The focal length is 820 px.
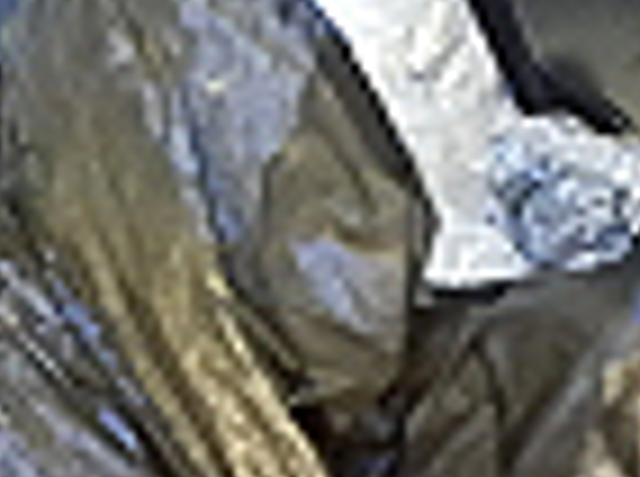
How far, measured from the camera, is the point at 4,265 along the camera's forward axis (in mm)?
144

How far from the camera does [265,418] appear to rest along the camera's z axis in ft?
0.41

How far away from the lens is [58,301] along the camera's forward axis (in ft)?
0.45

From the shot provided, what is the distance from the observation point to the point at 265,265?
121mm

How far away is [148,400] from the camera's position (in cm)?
12.8

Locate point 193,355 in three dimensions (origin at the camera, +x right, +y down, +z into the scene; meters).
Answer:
(-0.020, 0.019, 0.129)

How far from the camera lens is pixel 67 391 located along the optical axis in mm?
133

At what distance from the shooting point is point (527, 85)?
471 millimetres

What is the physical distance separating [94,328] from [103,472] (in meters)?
0.02

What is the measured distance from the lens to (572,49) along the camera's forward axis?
1.598ft

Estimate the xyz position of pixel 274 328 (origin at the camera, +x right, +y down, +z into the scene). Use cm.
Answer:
(-0.7, 1.4, 12.4)
